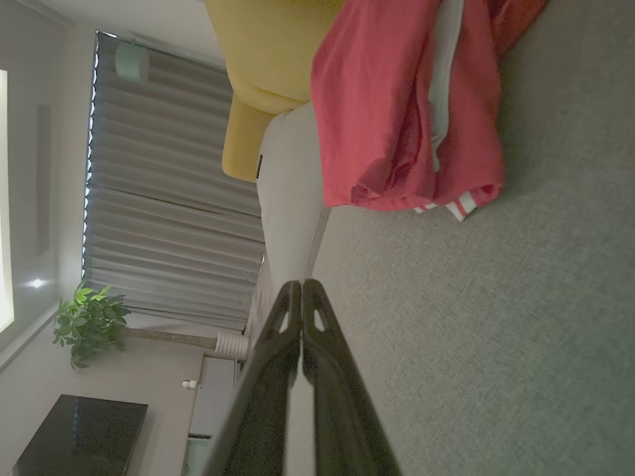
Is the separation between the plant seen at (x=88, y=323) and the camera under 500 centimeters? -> Yes
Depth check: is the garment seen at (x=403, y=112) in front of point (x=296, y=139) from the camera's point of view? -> Yes
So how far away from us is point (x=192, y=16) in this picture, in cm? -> Estimated at 182.0 centimeters.
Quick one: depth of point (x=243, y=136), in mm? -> Depth: 2813 millimeters.
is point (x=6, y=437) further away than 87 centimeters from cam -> Yes
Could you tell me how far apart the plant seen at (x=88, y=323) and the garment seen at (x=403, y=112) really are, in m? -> roughly 3.768 meters
